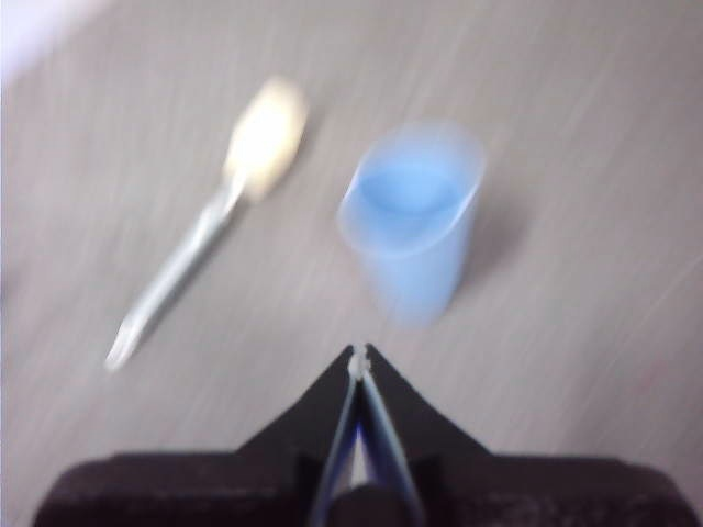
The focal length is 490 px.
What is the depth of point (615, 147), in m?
0.473
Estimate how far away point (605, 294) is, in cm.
37.8
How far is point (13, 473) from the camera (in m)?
0.370
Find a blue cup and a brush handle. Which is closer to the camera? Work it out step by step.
Blue cup: pixel (409, 203), depth ≈ 36.0 cm
Brush handle: pixel (149, 306), depth ≈ 43.5 cm
Depths: 36.0 < 43.5
Closer to the camera: blue cup
